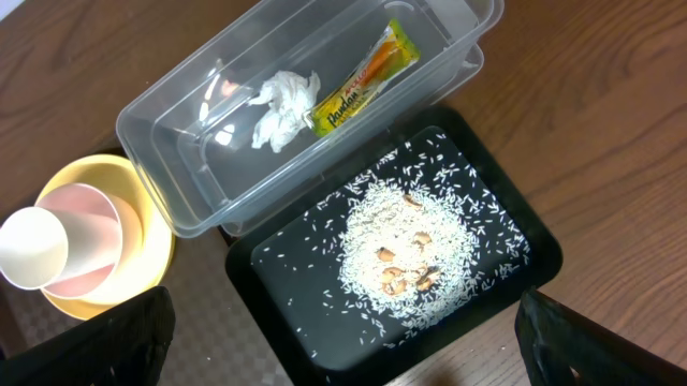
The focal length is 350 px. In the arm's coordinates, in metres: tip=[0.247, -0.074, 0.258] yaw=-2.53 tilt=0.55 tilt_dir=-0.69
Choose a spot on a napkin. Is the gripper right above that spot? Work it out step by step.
Napkin: at (282, 105)
Going straight down, the gripper lands at: (383, 252)
Offset right in the picture ≈ -0.098 m
Offset up in the picture ≈ 0.147 m
Picture right, in the arm's axes = (cos(yaw), sin(yaw)) = (cos(-2.53), sin(-2.53)) = (-0.819, -0.574)
Picture up, in the arm's axes = (-sin(yaw), cos(yaw)) = (0.574, -0.819)
Move = offset right × picture right + offset up × picture up = -0.098 × (-0.819, -0.574) + 0.147 × (0.574, -0.819) = (0.165, -0.064) m
Goal = tip + move = (0.247, -0.074) + (0.165, -0.064) = (0.412, -0.138) m
Length of the move = √(0.165² + (-0.064)²) = 0.177 m
Lined up (within 0.02 m)? 0.177 ≥ 0.02, so no
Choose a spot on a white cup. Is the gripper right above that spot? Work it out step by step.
White cup: at (30, 249)
Going straight down, the gripper lands at: (383, 252)
Offset right in the picture ≈ -0.338 m
Offset up in the picture ≈ 0.002 m
Picture right, in the arm's axes = (cos(yaw), sin(yaw)) = (cos(-2.53), sin(-2.53)) = (-0.819, -0.574)
Picture up, in the arm's axes = (-sin(yaw), cos(yaw)) = (0.574, -0.819)
Move = offset right × picture right + offset up × picture up = -0.338 × (-0.819, -0.574) + 0.002 × (0.574, -0.819) = (0.278, 0.192) m
Goal = tip + move = (0.247, -0.074) + (0.278, 0.192) = (0.525, 0.118) m
Length of the move = √(0.278² + 0.192²) = 0.338 m
Lined up (within 0.02 m)? 0.338 ≥ 0.02, so no
